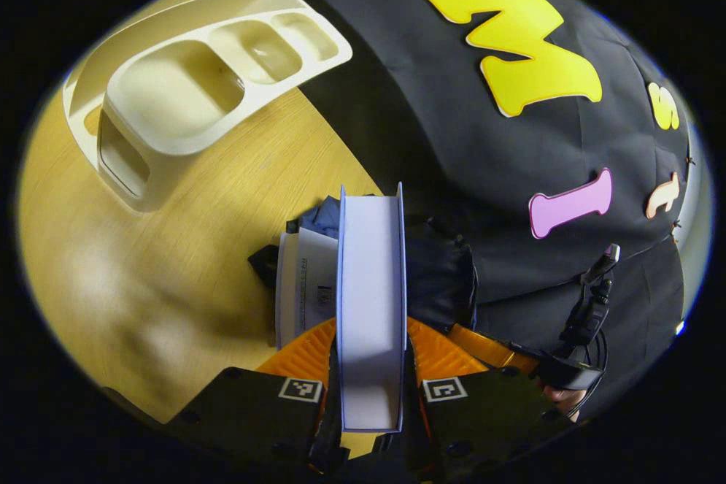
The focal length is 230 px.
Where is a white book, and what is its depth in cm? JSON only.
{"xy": [371, 238], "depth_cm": 13.5}
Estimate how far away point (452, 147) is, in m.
0.41
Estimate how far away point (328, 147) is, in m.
0.42
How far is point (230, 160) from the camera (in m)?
0.24
